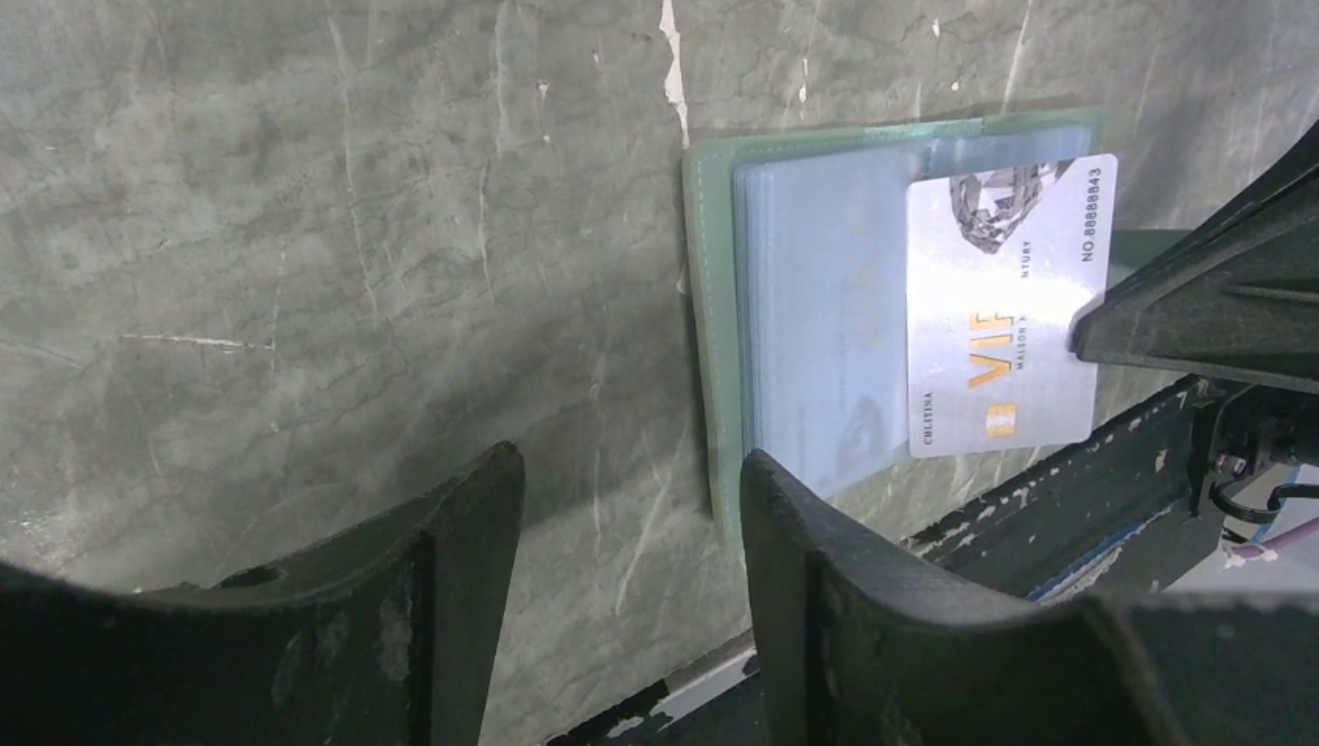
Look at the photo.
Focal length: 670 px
**Question:** Confirm or deny: the pale grey-white credit card near [1010, 229] is wider than 90 millimetres. Answer yes or no.
**Answer:** no

**Question:** In the real world, how long is the pale grey-white credit card near [1010, 229]? Write numbers in words.
**Answer:** eighty-four millimetres

**Question:** From the camera, how far is the pale grey-white credit card near [1010, 229]? Write numbers in words.
**Answer:** one hundred eighty-two millimetres

